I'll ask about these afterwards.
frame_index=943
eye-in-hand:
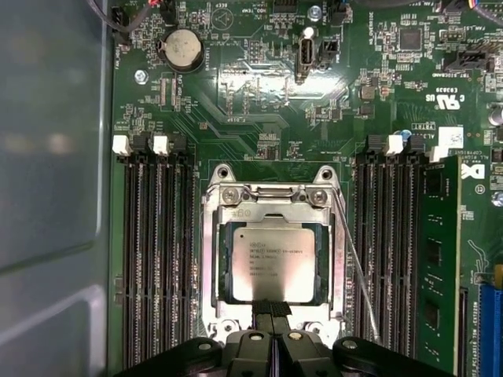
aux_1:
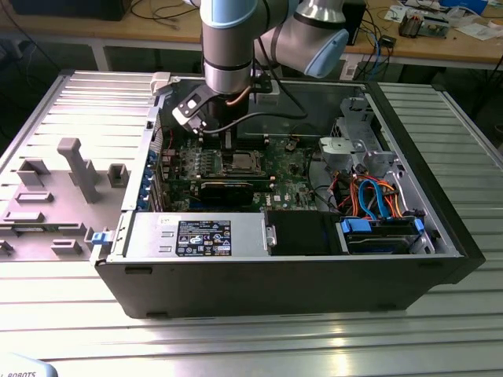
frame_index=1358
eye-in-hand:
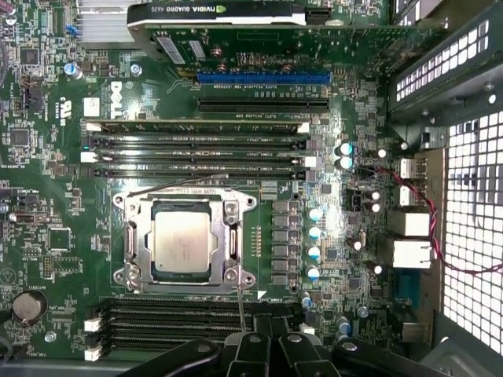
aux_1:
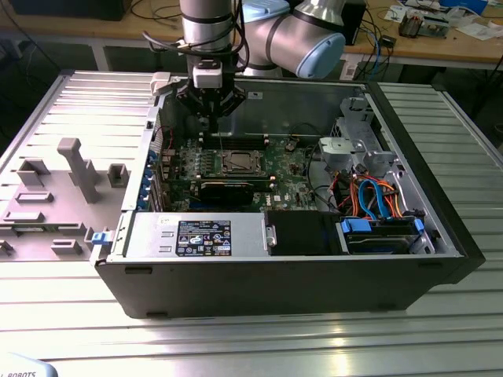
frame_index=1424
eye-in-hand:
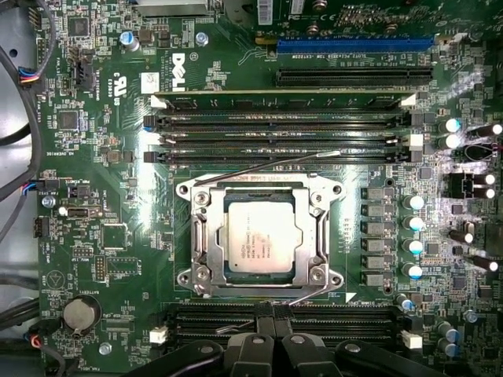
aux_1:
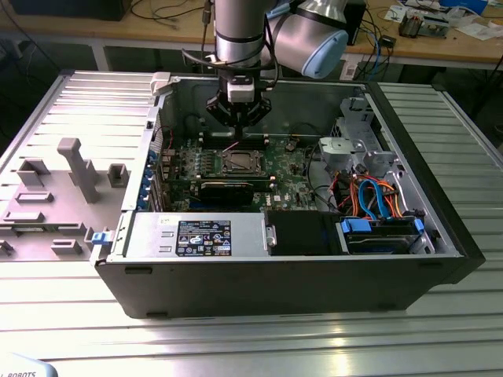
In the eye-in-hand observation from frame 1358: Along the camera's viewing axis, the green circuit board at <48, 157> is 22.4 cm out.
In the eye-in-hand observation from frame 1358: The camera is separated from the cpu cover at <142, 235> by 21.6 cm.
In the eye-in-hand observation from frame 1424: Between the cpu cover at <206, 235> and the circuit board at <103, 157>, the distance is 8.3 cm.
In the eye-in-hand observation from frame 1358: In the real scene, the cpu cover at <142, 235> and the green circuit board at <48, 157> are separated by 9.2 cm, point to point.
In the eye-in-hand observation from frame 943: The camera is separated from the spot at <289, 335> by 11.2 cm.
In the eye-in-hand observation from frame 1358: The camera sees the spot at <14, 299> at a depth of 22.5 cm.
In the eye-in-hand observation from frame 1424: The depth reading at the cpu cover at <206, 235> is 18.7 cm.
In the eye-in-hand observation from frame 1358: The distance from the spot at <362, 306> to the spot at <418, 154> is 11.3 cm.
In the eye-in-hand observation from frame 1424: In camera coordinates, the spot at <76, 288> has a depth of 19.9 cm.
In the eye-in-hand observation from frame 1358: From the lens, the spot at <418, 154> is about 20.7 cm away.
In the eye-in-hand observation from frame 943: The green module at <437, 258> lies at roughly 14.5 cm from the camera.
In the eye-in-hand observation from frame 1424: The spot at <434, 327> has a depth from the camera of 19.0 cm.
